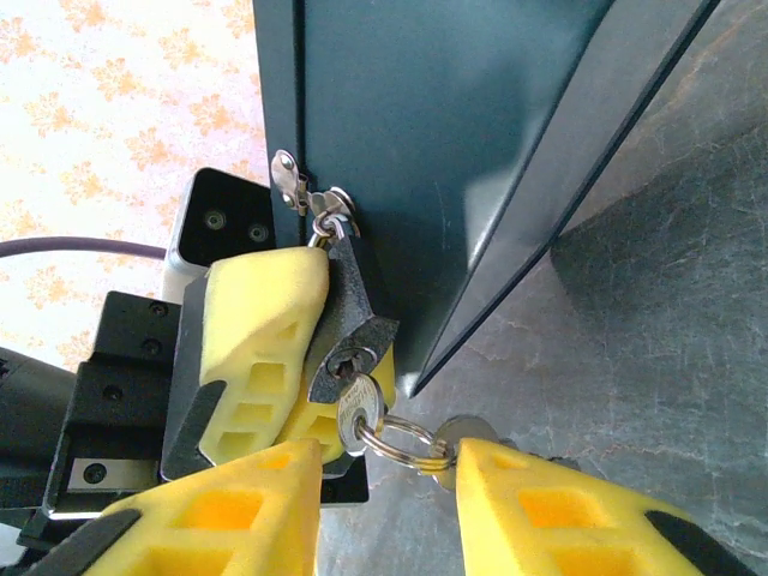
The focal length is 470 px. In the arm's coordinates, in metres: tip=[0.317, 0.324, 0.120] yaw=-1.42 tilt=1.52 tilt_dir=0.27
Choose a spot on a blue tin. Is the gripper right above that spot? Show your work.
Blue tin: pixel (457, 144)
Going straight down, the gripper lands: right of the picture
Gap right in the picture ≈ 0.054 m, ignoring height (the point only appears left of the landing spot because of the viewpoint)
Gap up in the picture ≈ 0.031 m
Picture right, in the arm's axes = (cos(yaw), sin(yaw)) = (cos(-1.42), sin(-1.42)) = (0.150, -0.989)
Picture up, in the arm's axes = (-sin(yaw), cos(yaw)) = (0.989, 0.150)
Move = gap right × picture right + gap up × picture up = 0.054 × (0.150, -0.989) + 0.031 × (0.989, 0.150) = (0.039, -0.049) m
Target = tip + move = (0.317, 0.324) + (0.039, -0.049) = (0.356, 0.275) m
Length of the move = √(0.039² + (-0.049)²) = 0.063 m
Lined up (within 0.02 m)? 0.063 ≥ 0.02, so no
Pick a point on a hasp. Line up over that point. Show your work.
Hasp: pixel (300, 191)
Going straight down, the gripper lands: right of the picture
Gap right in the picture ≈ 0.014 m, ignoring height (the point only appears left of the landing spot because of the viewpoint)
Gap up in the picture ≈ 0.075 m
Picture right, in the arm's axes = (cos(yaw), sin(yaw)) = (cos(-1.42), sin(-1.42)) = (0.150, -0.989)
Picture up, in the arm's axes = (-sin(yaw), cos(yaw)) = (0.989, 0.150)
Move = gap right × picture right + gap up × picture up = 0.014 × (0.150, -0.989) + 0.075 × (0.989, 0.150) = (0.076, -0.003) m
Target = tip + move = (0.317, 0.324) + (0.076, -0.003) = (0.393, 0.321) m
Length of the move = √(0.076² + (-0.003)²) = 0.076 m
Lined up to begin with (within 0.02 m)? 0.076 ≥ 0.02, so no
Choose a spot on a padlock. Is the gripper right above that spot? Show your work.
Padlock: pixel (348, 322)
Going straight down, the gripper lands: right of the picture
Gap right in the picture ≈ 0.012 m, ignoring height (the point only appears left of the landing spot because of the viewpoint)
Gap up in the picture ≈ 0.024 m
Picture right, in the arm's axes = (cos(yaw), sin(yaw)) = (cos(-1.42), sin(-1.42)) = (0.150, -0.989)
Picture up, in the arm's axes = (-sin(yaw), cos(yaw)) = (0.989, 0.150)
Move = gap right × picture right + gap up × picture up = 0.012 × (0.150, -0.989) + 0.024 × (0.989, 0.150) = (0.026, -0.008) m
Target = tip + move = (0.317, 0.324) + (0.026, -0.008) = (0.343, 0.316) m
Length of the move = √(0.026² + (-0.008)²) = 0.027 m
Lined up (within 0.02 m)? 0.027 ≥ 0.02, so no
